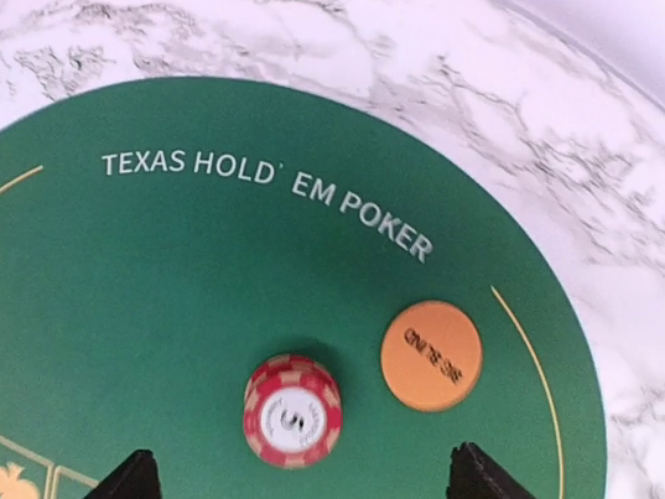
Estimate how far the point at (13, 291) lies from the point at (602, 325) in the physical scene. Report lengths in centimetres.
33.5 centimetres
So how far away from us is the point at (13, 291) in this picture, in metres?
0.178 metres
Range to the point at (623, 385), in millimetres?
218 millimetres
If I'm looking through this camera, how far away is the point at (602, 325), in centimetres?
22.3 centimetres
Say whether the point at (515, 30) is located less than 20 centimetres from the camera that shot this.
No
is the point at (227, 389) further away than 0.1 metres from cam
Yes
